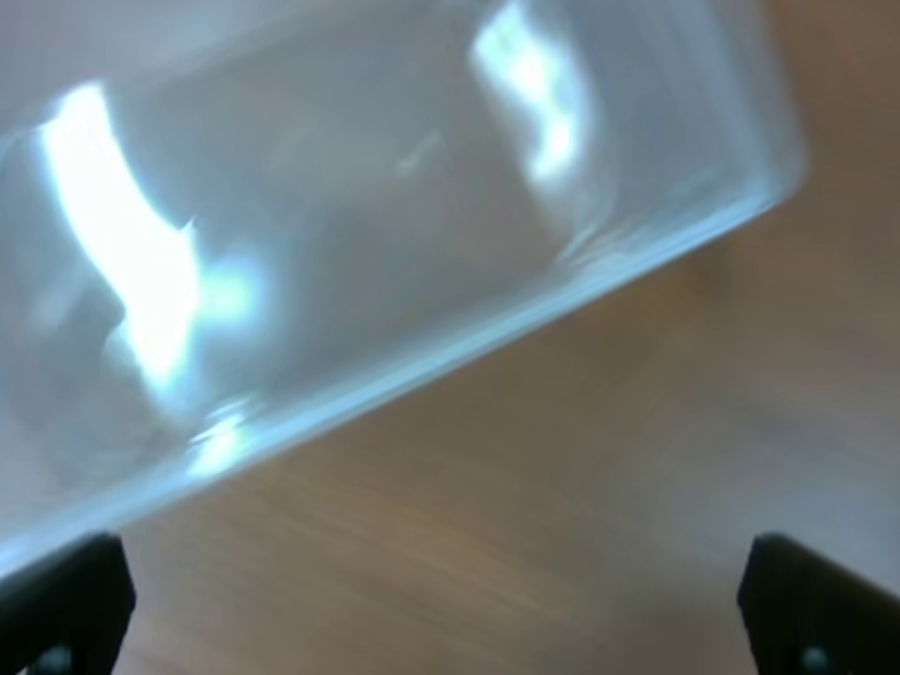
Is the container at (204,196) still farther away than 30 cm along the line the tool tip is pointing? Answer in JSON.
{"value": false}
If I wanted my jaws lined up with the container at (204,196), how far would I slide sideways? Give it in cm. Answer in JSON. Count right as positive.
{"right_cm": -11.1}
